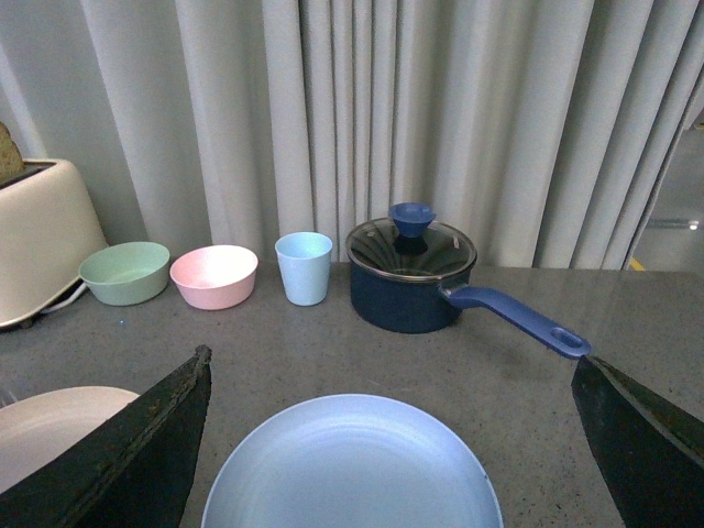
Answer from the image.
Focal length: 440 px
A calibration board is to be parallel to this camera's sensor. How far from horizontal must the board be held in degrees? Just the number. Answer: 62
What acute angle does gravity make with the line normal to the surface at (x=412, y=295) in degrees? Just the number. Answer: 82
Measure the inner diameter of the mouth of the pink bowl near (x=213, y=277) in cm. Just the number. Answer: 11.1
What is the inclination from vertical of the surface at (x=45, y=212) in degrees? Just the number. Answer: 2
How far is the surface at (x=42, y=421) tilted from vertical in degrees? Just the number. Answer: 64
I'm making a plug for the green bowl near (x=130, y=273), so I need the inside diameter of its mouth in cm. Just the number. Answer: 10.5
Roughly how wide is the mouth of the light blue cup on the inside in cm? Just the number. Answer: 7.1
